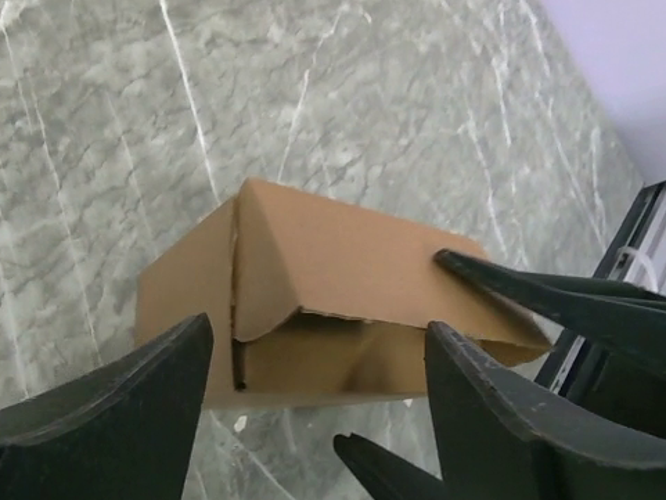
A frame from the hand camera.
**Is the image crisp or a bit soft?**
A bit soft

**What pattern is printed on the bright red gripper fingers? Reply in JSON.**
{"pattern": null, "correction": "the gripper fingers are dark, almost black, not bright red, and show no printed pattern"}

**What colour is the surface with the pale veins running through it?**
It's grey, with whitish veins.

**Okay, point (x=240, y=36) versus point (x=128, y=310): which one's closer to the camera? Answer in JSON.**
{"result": "point (x=128, y=310)"}

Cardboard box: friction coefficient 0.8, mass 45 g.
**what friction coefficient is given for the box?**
0.8

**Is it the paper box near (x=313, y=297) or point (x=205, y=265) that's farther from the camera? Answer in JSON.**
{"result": "point (x=205, y=265)"}

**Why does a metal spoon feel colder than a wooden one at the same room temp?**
Metal conducts heat away from your hand faster than wood does.

